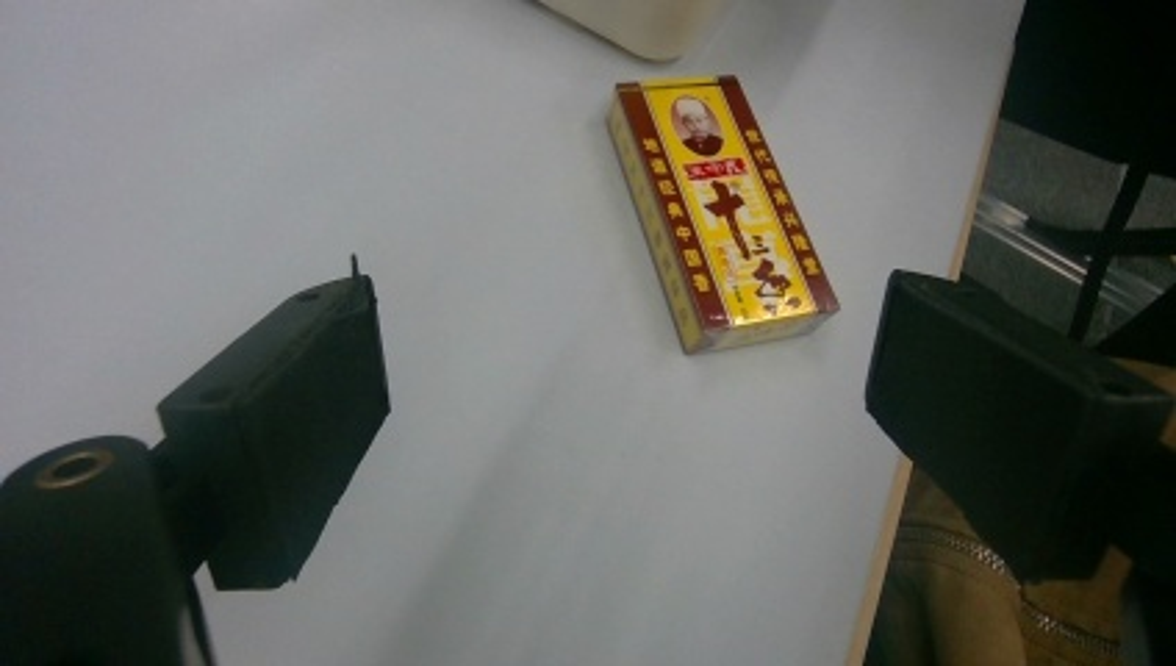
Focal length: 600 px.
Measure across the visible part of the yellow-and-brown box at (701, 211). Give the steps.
Real size ≈ 6.1 cm
Edge pixels: (644, 231), (783, 184)
Apparent size = √((783 − 644)² + (231 − 184)²) = 147 px
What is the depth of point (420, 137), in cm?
25.6
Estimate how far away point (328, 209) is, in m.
0.234
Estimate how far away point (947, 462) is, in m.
0.083
